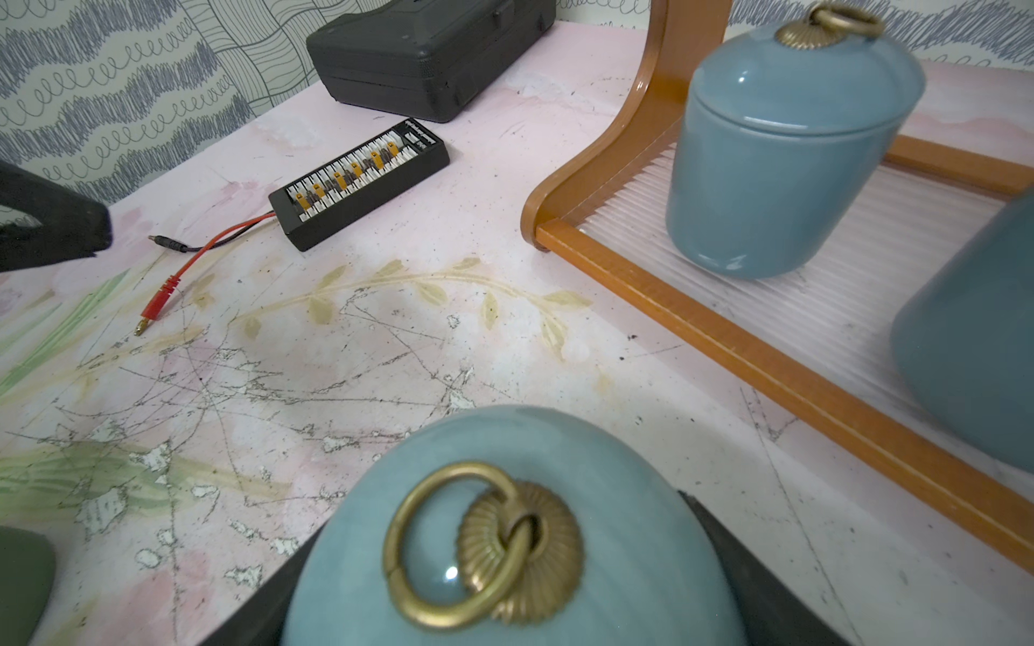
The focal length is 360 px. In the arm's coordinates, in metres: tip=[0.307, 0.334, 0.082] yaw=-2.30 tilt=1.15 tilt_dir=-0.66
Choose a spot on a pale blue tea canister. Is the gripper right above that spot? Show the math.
Pale blue tea canister: pixel (511, 532)
Spot straight below the gripper: (514, 522)
Error right in the picture ~ 0.006 m
Error up in the picture ~ -0.010 m
Picture right, in the arm's axes = (cos(yaw), sin(yaw)) = (cos(-2.30), sin(-2.30)) = (-0.666, -0.746)
Picture up, in the arm's axes = (-sin(yaw), cos(yaw)) = (0.746, -0.666)
Move = error right * picture right + error up * picture up = 0.006 * (-0.666, -0.746) + (-0.010) * (0.746, -0.666) = (-0.011, 0.002) m
New position = tip + move = (0.307, 0.334) + (-0.011, 0.002) = (0.296, 0.336) m
Length of the move = sqrt((-0.011)**2 + 0.002**2) = 0.011 m
Lined up (within 0.02 m)? 0.011 < 0.02, so yes
